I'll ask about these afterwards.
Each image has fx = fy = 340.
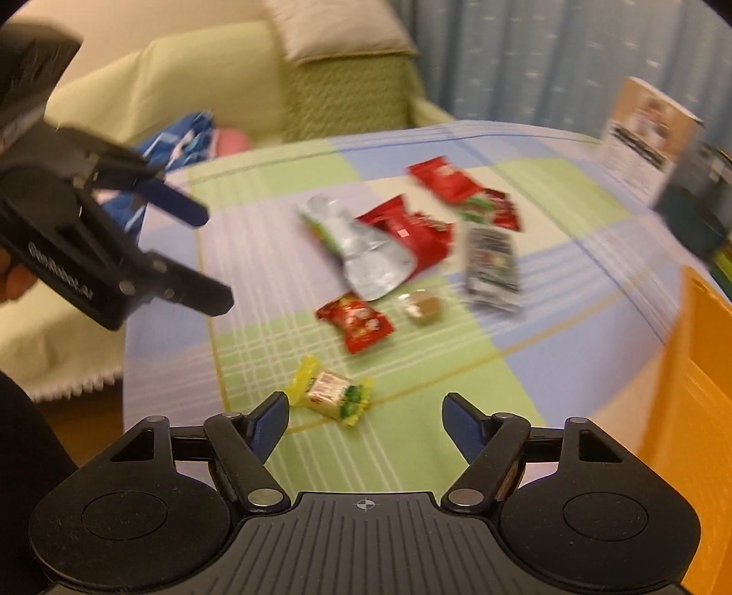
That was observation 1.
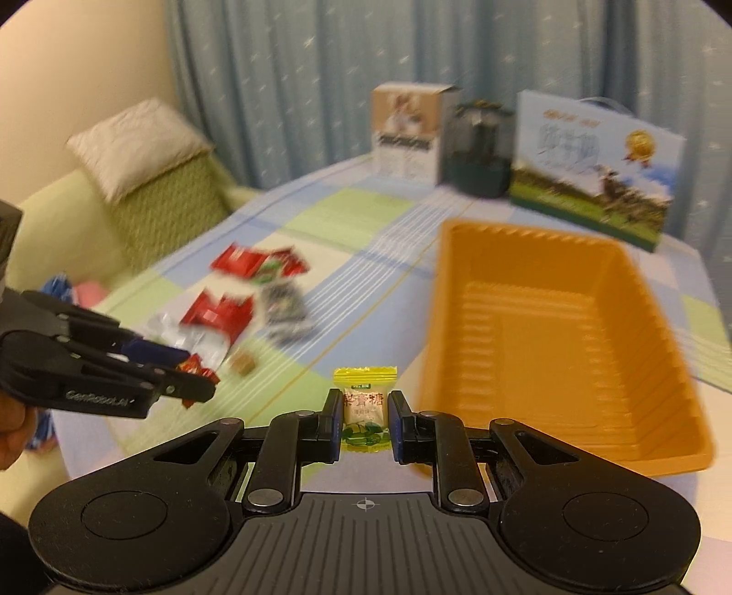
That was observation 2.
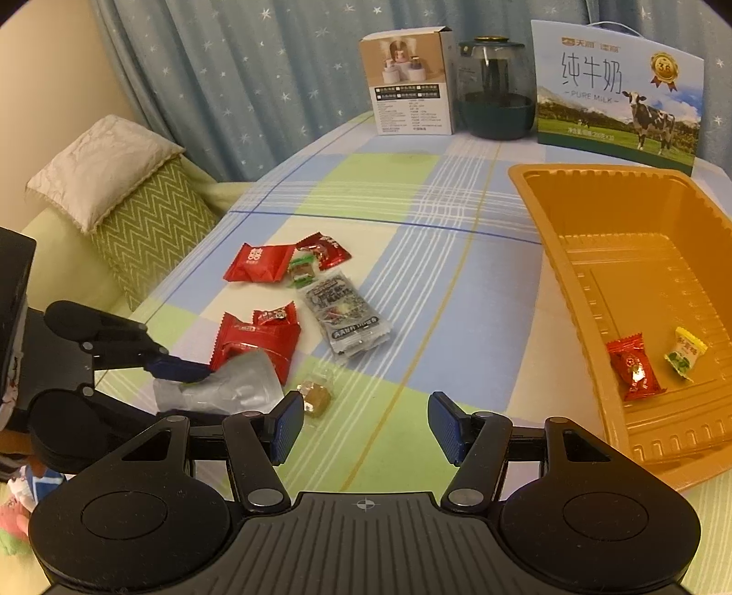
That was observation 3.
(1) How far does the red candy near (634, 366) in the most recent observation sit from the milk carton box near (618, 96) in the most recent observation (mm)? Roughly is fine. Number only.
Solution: 412
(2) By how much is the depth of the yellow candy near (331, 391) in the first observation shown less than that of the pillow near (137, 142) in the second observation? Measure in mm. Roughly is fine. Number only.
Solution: 667
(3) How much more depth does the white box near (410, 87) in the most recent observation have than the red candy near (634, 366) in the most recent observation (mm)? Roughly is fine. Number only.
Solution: 290
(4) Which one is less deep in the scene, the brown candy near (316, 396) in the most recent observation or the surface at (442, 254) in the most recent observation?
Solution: brown candy near (316, 396) in the most recent observation
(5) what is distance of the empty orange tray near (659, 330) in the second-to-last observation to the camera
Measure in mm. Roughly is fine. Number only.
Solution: 209
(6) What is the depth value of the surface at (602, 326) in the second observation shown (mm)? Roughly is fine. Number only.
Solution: 298
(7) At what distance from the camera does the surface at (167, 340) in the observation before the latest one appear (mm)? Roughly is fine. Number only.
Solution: 302
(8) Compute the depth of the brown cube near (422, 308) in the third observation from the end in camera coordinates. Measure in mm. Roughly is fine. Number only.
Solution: 223
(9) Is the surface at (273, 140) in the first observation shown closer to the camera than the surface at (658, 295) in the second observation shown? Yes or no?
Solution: no
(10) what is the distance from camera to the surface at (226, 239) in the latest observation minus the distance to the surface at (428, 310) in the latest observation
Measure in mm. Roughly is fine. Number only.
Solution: 149
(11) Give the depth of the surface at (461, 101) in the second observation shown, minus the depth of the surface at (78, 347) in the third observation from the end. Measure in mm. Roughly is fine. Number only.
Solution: -249
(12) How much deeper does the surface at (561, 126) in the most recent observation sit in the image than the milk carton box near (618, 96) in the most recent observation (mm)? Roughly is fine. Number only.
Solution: 85
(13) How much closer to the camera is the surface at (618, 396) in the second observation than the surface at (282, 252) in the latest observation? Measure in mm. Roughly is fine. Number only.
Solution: 92
